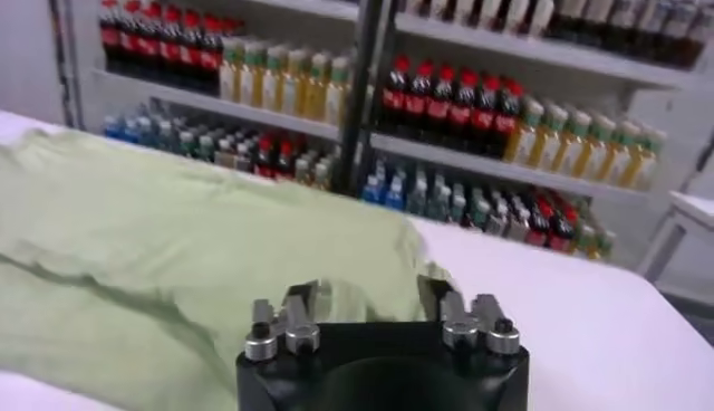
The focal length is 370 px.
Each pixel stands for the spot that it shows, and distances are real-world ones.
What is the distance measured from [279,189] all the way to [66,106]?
1.21 metres

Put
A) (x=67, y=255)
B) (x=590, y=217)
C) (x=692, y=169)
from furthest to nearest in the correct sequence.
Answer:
(x=590, y=217) > (x=692, y=169) > (x=67, y=255)

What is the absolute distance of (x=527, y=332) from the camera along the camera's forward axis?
344mm

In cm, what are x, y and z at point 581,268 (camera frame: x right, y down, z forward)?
(28.1, 7.5, 46.8)

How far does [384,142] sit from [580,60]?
618 mm

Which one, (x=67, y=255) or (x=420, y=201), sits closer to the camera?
(x=67, y=255)

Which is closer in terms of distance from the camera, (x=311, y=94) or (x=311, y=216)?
(x=311, y=216)

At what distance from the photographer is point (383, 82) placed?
1160mm

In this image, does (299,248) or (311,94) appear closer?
(299,248)

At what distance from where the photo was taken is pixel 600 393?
293 millimetres

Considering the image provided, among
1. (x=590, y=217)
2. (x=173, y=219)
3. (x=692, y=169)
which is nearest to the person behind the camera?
(x=173, y=219)

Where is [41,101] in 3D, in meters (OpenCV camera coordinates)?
(-1.838, -0.624, 2.111)

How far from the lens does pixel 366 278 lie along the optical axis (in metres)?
0.38

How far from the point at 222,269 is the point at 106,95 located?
5.081 ft

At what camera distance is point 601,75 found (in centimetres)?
135.9

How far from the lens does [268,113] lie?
1.25 metres

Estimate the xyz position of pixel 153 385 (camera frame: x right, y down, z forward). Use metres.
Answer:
(-0.133, 0.113, 0.235)

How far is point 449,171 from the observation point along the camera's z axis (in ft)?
4.69

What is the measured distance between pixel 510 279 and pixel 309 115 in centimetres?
98.4

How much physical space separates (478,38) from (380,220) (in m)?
0.86

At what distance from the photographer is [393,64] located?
1.15m

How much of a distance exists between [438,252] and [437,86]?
861mm

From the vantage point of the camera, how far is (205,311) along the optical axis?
0.29 meters
